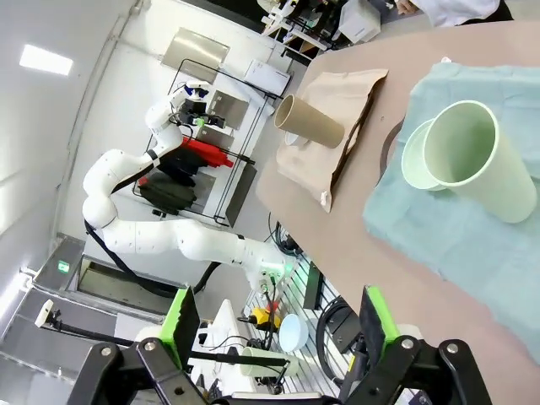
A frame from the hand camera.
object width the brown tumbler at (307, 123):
7.3 cm.
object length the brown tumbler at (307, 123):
17.1 cm.
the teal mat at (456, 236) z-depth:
37.1 cm.
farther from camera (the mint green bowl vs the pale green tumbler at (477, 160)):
The mint green bowl.
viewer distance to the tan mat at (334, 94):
79.9 cm.
